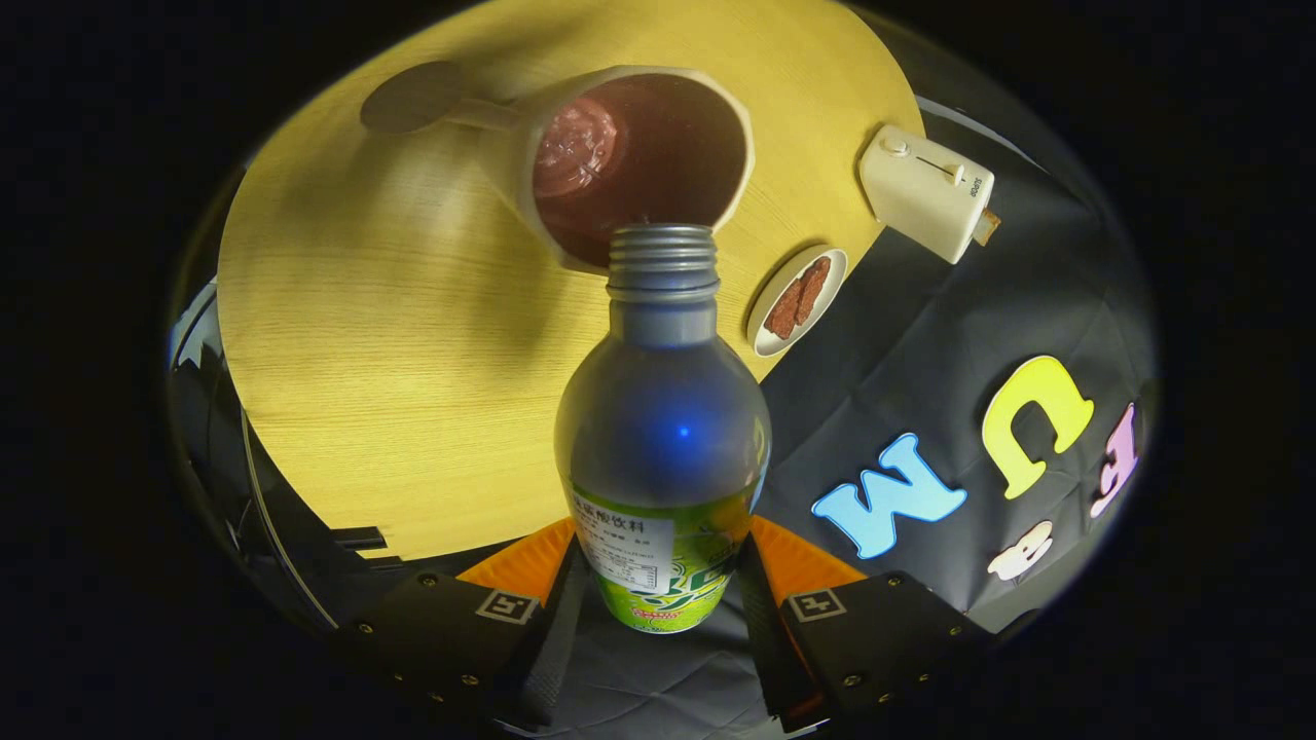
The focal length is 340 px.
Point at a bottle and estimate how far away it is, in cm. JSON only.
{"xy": [664, 430], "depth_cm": 7.5}
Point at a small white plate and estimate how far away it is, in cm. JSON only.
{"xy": [793, 268], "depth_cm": 36.4}
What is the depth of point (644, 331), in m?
0.080
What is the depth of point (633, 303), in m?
0.078
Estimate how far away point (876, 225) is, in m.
0.430
